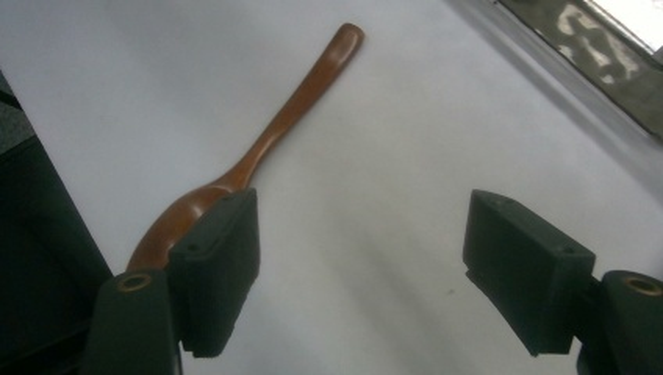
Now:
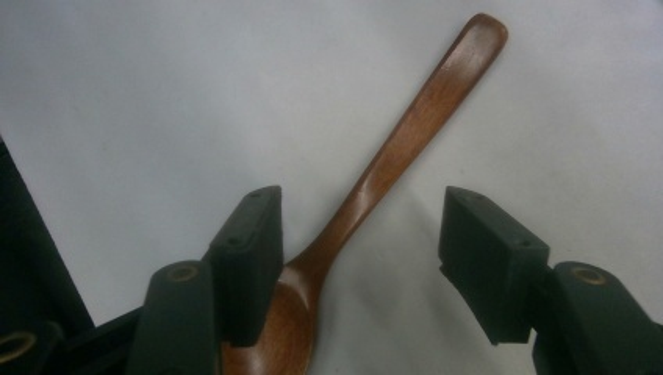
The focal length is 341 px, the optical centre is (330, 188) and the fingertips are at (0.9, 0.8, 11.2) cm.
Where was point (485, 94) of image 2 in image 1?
[353, 72]
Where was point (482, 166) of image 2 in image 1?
[353, 114]
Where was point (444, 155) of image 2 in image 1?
[327, 109]
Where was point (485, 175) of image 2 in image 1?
[355, 120]
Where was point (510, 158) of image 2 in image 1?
[371, 109]
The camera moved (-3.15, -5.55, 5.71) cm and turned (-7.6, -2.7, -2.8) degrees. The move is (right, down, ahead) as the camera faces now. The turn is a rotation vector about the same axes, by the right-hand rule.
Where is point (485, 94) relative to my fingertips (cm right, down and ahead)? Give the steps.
Same point in image 1: (353, 72)
Lens distortion: small
Without the rotation = (353, 72) rotated by (7.6, 2.7, 2.8) degrees = (378, 20)
Shift in x = 378 - 485 = -107 px
Pixels from centre = 378 - 330 = 48 px
Depth = (focal length · move right - pixels from centre · move ahead) / shift = (341 · (-3.15) - 48 · 5.71) / (-107) = (-1074.15 - 274.08) / (-107) = -1348.23 / (-107) = 12.6 cm
Right of the camera = (x - centre x) · depth / focal length = (485 - 330) · 12.6 / 341 = 5.7 cm
Down from the camera = (y - centre y) · depth / focal length = (94 - 188) · 12.6 / 341 = -3.5 cm
Offset = (right, down, depth) - fingertips = (5.7, -3.5, 12.6) - (0.9, 0.8, 11.2) = (4.8, -4.3, 1.4) cm
Between the fingers? no
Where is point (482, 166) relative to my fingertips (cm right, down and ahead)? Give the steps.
Same point in image 1: (353, 114)
Lens distortion: small
Without the rotation = (353, 114) rotated by (7.6, 2.7, 2.8) degrees = (375, 66)
Shift in x = 375 - 482 = -107 px
Pixels from centre = 375 - 330 = 45 px
Depth = (focal length · move right - pixels from centre · move ahead) / shift = (341 · (-3.15) - 45 · 5.71) / (-107) = (-1074.15 - 256.95) / (-107) = -1331.1 / (-107) = 12.4 cm
Right of the camera = (x - centre x) · depth / focal length = (482 - 330) · 12.4 / 341 = 5.5 cm
Down from the camera = (y - centre y) · depth / focal length = (166 - 188) · 12.4 / 341 = -0.8 cm
Offset = (right, down, depth) - fingertips = (5.5, -0.8, 12.4) - (0.9, 0.8, 11.2) = (4.6, -1.6, 1.2) cm
Between the fingers? no
